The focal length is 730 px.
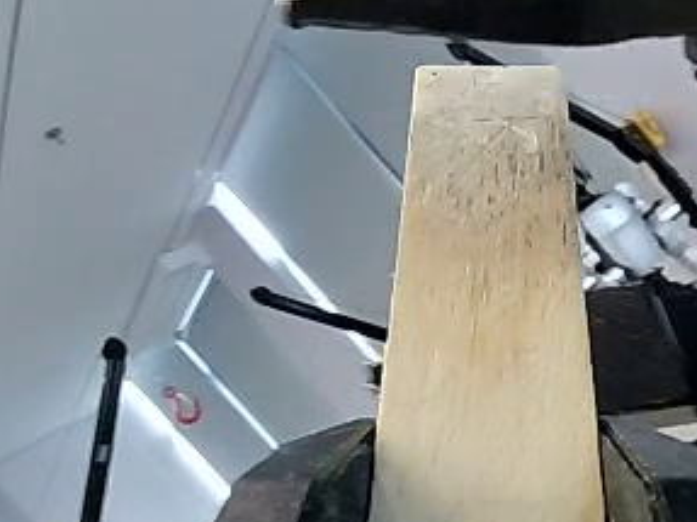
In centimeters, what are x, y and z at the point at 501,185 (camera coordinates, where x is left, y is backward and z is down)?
(-2.3, -11.1, -1.1)

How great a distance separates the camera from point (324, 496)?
0.242 feet

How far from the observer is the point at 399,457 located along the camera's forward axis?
3.42 inches

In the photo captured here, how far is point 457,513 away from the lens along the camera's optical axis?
0.081 metres

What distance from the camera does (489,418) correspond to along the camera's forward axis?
3.44 inches

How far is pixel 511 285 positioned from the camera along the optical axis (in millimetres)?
99

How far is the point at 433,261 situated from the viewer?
0.345 feet

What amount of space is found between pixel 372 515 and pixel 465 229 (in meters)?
0.044

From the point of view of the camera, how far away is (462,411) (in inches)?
3.50

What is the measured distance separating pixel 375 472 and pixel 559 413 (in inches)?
0.92

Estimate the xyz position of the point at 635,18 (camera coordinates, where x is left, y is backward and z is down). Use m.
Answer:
(-0.033, -0.085, -0.028)

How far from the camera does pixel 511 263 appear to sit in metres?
0.101

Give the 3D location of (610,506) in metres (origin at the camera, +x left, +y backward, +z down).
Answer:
(-0.029, -0.077, 0.028)

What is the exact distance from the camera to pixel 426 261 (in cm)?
10.6
